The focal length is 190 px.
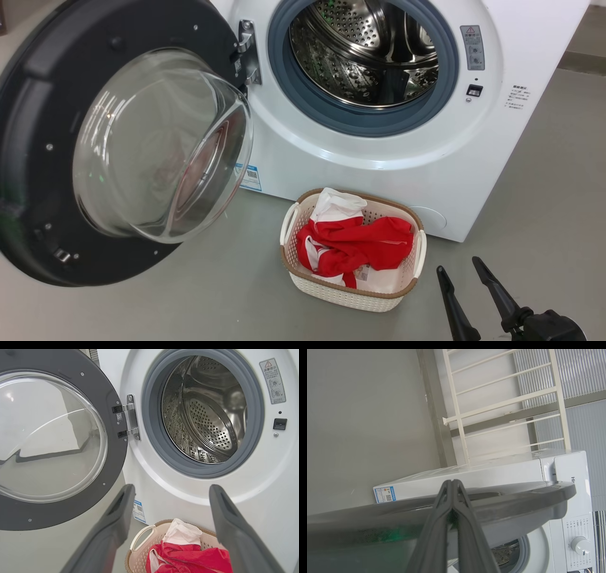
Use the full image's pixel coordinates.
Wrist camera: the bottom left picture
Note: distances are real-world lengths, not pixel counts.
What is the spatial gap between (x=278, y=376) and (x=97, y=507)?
0.914 metres

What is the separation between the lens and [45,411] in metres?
0.464

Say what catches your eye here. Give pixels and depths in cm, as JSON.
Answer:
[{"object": "clothes", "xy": [197, 566], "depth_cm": 49.6}]

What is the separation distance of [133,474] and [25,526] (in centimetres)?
35.2

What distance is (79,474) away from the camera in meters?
0.538

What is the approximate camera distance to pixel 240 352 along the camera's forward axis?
356 mm

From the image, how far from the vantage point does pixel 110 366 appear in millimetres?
572

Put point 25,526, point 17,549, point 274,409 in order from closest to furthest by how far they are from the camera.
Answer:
point 274,409 → point 25,526 → point 17,549

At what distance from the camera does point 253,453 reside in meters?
0.404

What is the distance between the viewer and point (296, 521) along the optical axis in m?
0.373

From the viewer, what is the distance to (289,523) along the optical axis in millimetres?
384

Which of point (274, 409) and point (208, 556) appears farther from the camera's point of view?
point (208, 556)

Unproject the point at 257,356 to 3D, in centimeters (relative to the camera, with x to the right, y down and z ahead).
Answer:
(19.8, -19.3, 33.8)

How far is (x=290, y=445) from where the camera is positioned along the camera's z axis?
1.137 ft

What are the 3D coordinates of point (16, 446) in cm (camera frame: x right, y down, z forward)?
(-29.9, -3.2, 44.9)

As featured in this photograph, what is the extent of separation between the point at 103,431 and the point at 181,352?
0.282m

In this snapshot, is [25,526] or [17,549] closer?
[25,526]

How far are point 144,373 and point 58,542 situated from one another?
74.3cm
